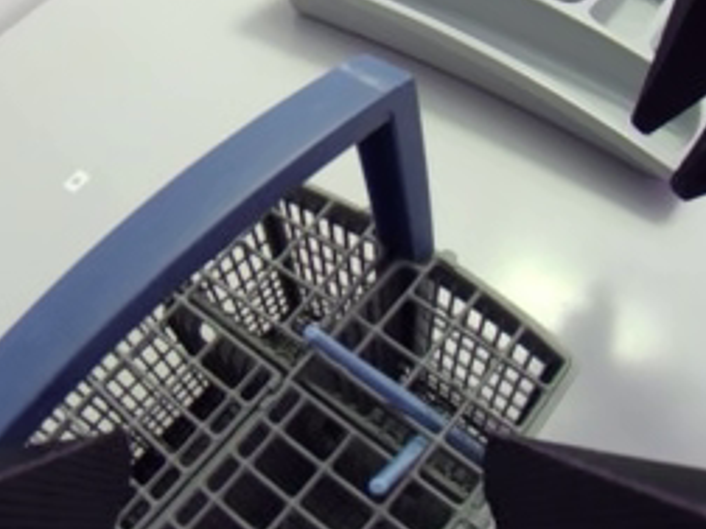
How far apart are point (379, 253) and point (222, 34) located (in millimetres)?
365

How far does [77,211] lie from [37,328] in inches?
13.11

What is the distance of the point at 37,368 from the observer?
0.101 metres

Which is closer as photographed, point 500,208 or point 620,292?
point 620,292

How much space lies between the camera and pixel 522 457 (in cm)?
9.4

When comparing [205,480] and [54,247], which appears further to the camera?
[54,247]

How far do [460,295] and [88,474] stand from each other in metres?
0.148

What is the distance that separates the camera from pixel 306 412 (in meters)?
0.197

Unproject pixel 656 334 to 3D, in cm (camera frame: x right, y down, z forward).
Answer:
(17.1, 3.8, 32.7)

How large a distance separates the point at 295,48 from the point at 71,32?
0.231m

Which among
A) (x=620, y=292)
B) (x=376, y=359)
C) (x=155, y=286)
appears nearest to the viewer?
(x=155, y=286)

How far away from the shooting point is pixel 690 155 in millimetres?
208

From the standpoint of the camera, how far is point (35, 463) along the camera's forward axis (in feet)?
0.216

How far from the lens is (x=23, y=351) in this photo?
10.2cm

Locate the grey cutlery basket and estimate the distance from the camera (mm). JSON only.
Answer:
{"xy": [169, 242], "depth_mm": 113}

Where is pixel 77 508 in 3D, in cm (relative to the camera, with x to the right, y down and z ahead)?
(-3.8, 3.4, 7.8)

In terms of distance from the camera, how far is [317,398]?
194 millimetres

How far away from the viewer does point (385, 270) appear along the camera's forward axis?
0.210 m
